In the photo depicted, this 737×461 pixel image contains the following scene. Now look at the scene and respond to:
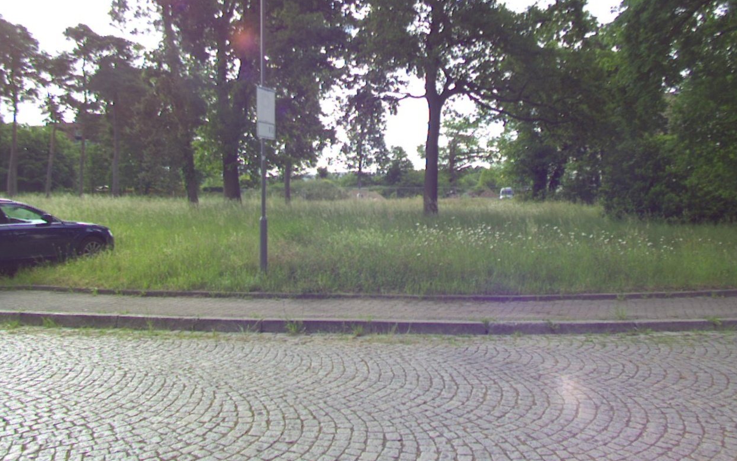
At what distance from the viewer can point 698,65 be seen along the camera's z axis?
1765 centimetres

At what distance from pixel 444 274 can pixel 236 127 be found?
2894cm

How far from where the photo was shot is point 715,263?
9.86 meters

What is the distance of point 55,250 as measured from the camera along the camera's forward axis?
34.5ft

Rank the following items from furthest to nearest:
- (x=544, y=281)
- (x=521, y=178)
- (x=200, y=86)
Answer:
(x=521, y=178)
(x=200, y=86)
(x=544, y=281)

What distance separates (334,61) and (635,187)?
1268cm

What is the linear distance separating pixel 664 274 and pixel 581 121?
602 inches

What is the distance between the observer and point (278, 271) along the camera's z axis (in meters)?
8.86

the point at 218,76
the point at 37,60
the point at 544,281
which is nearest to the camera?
the point at 544,281

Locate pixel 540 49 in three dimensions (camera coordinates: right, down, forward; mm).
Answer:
(5937, -6102, 20276)

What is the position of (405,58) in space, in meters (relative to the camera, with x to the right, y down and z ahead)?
(1.37, -6.24, 21.76)

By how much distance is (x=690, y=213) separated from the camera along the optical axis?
2197 cm

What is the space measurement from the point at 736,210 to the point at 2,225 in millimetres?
23228

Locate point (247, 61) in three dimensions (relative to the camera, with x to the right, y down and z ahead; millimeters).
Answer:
(-7938, -10827, 38156)

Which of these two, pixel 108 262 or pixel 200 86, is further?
pixel 200 86

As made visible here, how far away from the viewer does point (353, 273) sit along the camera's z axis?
871 centimetres

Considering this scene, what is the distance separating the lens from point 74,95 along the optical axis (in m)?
65.0

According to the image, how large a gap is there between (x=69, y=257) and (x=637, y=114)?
14659mm

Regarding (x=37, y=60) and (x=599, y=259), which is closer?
(x=599, y=259)

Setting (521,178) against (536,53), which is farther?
(521,178)

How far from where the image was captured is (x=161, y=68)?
28.0 meters

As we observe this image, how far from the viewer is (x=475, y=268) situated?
29.5 ft

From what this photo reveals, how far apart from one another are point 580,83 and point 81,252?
17449mm
